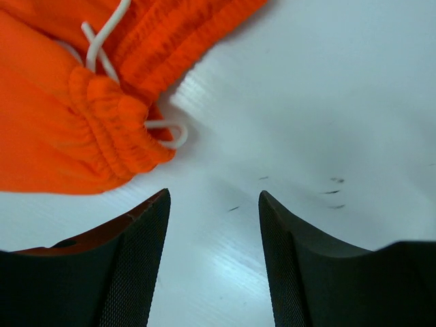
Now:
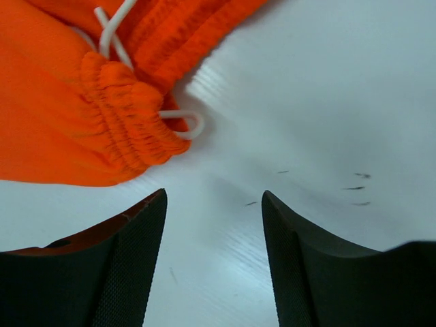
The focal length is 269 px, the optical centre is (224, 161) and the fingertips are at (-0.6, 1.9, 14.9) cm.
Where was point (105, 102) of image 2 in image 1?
[93, 114]
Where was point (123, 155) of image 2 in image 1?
[110, 164]
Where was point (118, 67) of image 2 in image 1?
[105, 81]
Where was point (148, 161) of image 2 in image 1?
[134, 170]
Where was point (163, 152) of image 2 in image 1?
[148, 161]
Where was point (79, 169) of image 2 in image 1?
[66, 179]
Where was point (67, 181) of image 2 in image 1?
[55, 190]
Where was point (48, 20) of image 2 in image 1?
[37, 36]
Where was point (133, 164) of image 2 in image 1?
[120, 173]
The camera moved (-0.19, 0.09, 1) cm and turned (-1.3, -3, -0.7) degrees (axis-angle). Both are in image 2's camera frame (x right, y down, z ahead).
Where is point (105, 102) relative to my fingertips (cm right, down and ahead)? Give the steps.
In image 1: (93, 114)
Lens distortion: small
Without the rotation = (93, 114) rotated by (1.3, 3, 0.7) degrees = (110, 107)
Parallax in x = 110 - 105 = 5 px, too small to triangulate
Estimated depth: about 16.7 cm
Right of the camera = (x - centre x) * depth / focal length = (105 - 224) * 16.7 / 269 = -7.4 cm
Down from the camera = (y - centre y) * depth / focal length = (102 - 161) * 16.7 / 269 = -3.7 cm
Offset = (right, down, depth) - fingertips = (-7.4, -3.7, 16.7) - (-0.6, 1.9, 14.9) = (-6.8, -5.6, 1.8) cm
Would closing now pinch that exact spot? no
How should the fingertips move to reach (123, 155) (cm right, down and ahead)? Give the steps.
In image 1: (110, 164)
Lens distortion: small
Without the rotation = (110, 164) rotated by (1.3, 3, 0.7) degrees = (126, 157)
Parallax in x = 126 - 123 = 3 px, too small to triangulate
Estimated depth: about 18.8 cm
Right of the camera = (x - centre x) * depth / focal length = (123 - 224) * 18.8 / 269 = -7.1 cm
Down from the camera = (y - centre y) * depth / focal length = (155 - 161) * 18.8 / 269 = -0.4 cm
Offset = (right, down, depth) - fingertips = (-7.1, -0.4, 18.8) - (-0.6, 1.9, 14.9) = (-6.5, -2.3, 3.9) cm
Would closing now pinch that exact spot? no
